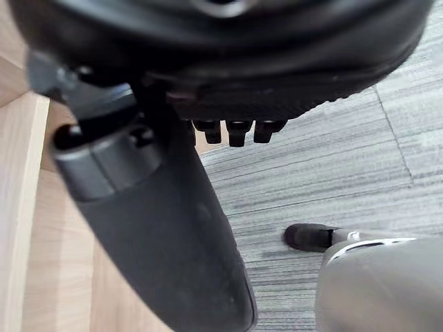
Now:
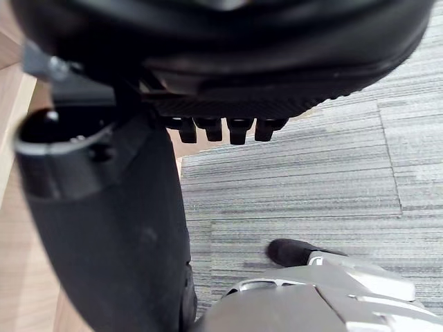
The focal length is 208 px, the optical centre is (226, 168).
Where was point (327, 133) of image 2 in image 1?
[326, 115]
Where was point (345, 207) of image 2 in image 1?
[354, 185]
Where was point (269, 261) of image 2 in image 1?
[287, 248]
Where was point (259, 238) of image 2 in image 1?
[274, 227]
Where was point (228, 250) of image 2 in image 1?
[245, 243]
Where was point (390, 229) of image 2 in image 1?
[402, 199]
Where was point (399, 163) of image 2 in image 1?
[403, 134]
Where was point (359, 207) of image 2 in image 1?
[368, 182]
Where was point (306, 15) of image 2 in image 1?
on the gripper
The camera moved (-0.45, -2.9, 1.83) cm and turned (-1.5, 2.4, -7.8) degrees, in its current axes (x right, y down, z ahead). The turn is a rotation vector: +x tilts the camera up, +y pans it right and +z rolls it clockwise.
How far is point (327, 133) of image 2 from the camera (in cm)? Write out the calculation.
Same point in image 1: (326, 115)
Lens distortion: small
Without the rotation = (326, 115) rotated by (1.5, -2.4, 7.8) degrees = (323, 124)
Shift in y = 124 - 133 = -9 px, too small to triangulate
Estimated depth ~ 61.4 cm
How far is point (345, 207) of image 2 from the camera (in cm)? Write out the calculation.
Same point in image 1: (354, 185)
Lens distortion: small
Without the rotation = (354, 185) rotated by (1.5, -2.4, 7.8) degrees = (339, 195)
Shift in y = 195 - 207 = -12 px
Pixels from centre = 195 - 168 = 27 px
Depth = (focal length * move down - pixels from centre * move ahead) / shift = (208 * (-2.9) - 27 * 1.83) / (-12) = (-603.2 - 49.41) / (-12) = -652.61 / (-12) = 54.4 cm
